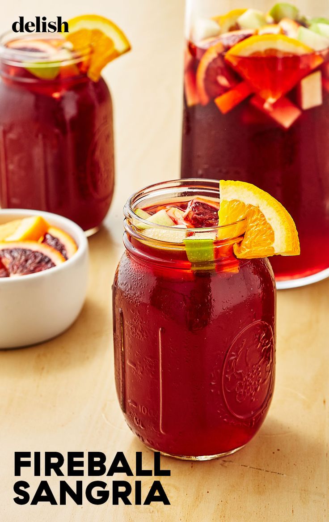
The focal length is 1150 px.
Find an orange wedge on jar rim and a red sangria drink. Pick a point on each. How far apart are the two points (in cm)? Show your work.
Orange wedge on jar rim: at (257, 221), depth ≈ 56.0 cm
Red sangria drink: at (191, 321), depth ≈ 56.5 cm
Difference in the image plane ≈ 5.8 cm
Depth difference = 56.5 − 56.0 = 0.5 cm
Total distance = √(difference in the image plane² + depth difference²) = √(5.8² + 0.5²) = 5.8 cm
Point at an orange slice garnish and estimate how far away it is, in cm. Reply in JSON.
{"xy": [268, 47], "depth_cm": 68.4}
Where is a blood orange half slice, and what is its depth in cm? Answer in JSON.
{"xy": [213, 74], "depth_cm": 70.2}
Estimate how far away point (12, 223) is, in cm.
72.2
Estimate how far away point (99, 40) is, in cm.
75.3
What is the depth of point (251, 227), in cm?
56.0
